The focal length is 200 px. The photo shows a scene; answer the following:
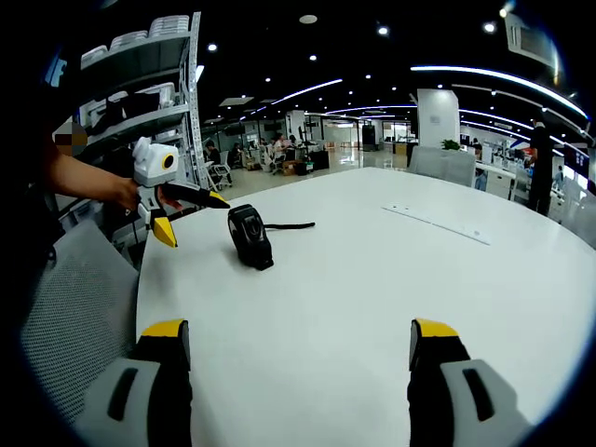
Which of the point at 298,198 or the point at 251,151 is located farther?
the point at 251,151

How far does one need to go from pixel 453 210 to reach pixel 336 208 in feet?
1.143

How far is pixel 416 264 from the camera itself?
0.269 m

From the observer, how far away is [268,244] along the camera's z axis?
30.4cm

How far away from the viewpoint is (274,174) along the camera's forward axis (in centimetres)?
482.6

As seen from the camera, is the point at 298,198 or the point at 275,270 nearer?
the point at 275,270

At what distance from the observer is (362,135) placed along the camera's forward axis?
206.04 inches

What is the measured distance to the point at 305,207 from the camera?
20.94 inches

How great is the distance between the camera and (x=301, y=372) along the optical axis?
0.481 ft

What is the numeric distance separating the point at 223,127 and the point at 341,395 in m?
6.598

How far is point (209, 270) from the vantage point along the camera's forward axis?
0.991 feet

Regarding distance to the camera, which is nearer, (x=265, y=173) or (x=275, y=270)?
(x=275, y=270)

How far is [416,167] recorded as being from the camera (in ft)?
3.672

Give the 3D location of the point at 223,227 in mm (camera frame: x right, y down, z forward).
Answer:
(-189, -6, 456)

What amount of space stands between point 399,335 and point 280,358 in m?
0.125

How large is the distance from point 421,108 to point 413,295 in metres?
5.706

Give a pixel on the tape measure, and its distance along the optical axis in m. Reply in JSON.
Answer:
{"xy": [250, 236], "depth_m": 0.290}

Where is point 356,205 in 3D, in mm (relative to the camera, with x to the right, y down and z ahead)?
(148, -67, 516)
